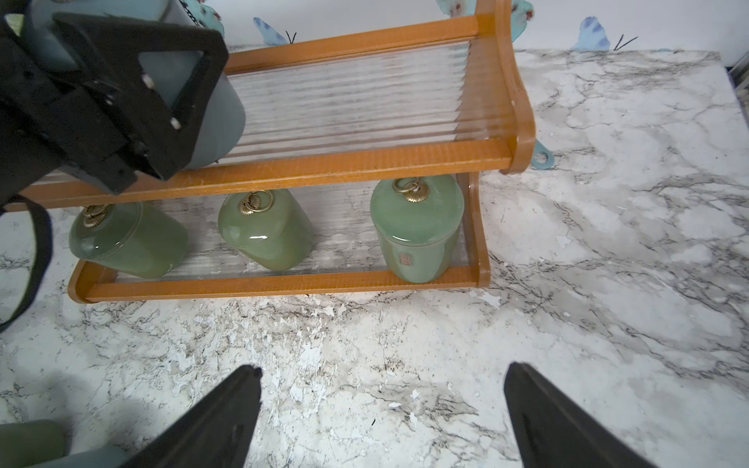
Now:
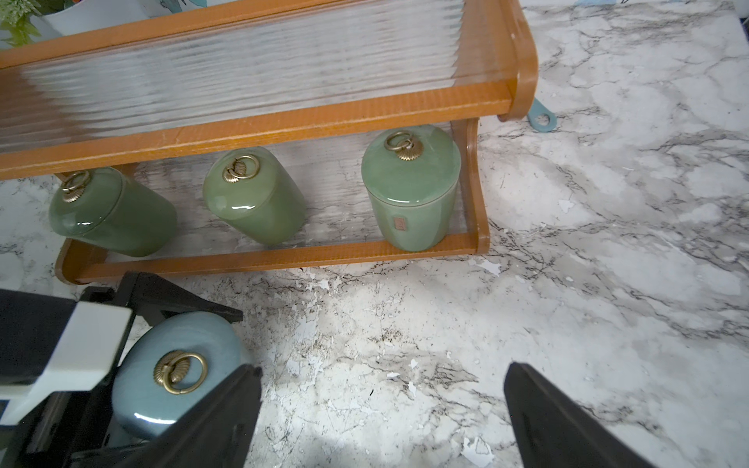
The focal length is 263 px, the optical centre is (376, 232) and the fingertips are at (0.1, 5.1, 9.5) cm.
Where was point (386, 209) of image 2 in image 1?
[393, 246]
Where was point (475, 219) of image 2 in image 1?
[477, 254]
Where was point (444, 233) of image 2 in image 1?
[446, 266]
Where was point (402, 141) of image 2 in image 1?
[409, 183]
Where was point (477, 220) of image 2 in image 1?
[478, 255]
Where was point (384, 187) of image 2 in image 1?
[391, 225]
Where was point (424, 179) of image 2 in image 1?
[429, 221]
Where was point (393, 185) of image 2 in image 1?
[400, 224]
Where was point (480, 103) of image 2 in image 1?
[482, 160]
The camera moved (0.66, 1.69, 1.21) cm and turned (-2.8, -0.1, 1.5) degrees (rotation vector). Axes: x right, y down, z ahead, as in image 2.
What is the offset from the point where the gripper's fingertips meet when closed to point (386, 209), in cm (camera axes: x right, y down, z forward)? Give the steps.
In image 1: (393, 246)
Lens distortion: small, but non-square pixels can throw off triangulation
Depth by eye ≈ 20.4 cm
Right of the camera = (x - centre x) · depth / focal length = (386 - 376) · 20.4 / 263 = 0.8 cm
Down from the camera = (y - centre y) · depth / focal length = (209 - 232) · 20.4 / 263 = -1.8 cm
From the fingertips = (right, down, depth) - fingertips = (0.8, -1.8, 20.4) - (0.1, 5.1, 9.5) = (0.7, -6.9, 10.9) cm
If I closed now, would that point be between the fingertips? no
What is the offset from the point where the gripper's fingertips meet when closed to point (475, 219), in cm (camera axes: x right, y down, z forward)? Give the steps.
In image 1: (477, 254)
Lens distortion: small, but non-square pixels can throw off triangulation
Depth by eye ≈ 25.3 cm
Right of the camera = (x - centre x) · depth / focal length = (475 - 376) · 25.3 / 263 = 9.5 cm
Down from the camera = (y - centre y) · depth / focal length = (219 - 232) · 25.3 / 263 = -1.3 cm
From the fingertips = (right, down, depth) - fingertips = (9.5, -1.3, 25.3) - (0.1, 5.1, 9.5) = (9.4, -6.4, 15.8) cm
If I closed now, would that point be between the fingertips? no
